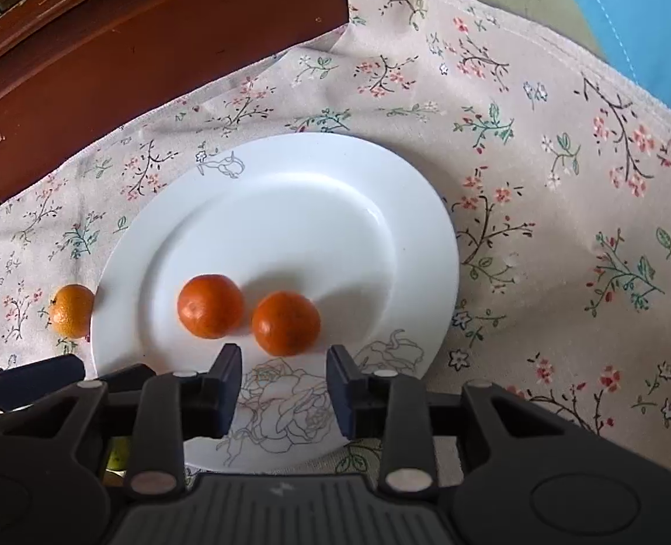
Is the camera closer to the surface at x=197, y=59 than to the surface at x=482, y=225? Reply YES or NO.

NO

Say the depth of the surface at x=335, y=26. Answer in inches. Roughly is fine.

13

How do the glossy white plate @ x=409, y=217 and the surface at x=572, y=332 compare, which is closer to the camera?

surface at x=572, y=332

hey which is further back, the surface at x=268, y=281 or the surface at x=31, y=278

surface at x=31, y=278

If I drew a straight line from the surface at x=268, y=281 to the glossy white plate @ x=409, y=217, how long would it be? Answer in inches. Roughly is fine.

3

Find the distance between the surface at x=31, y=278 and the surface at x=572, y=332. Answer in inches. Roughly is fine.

14

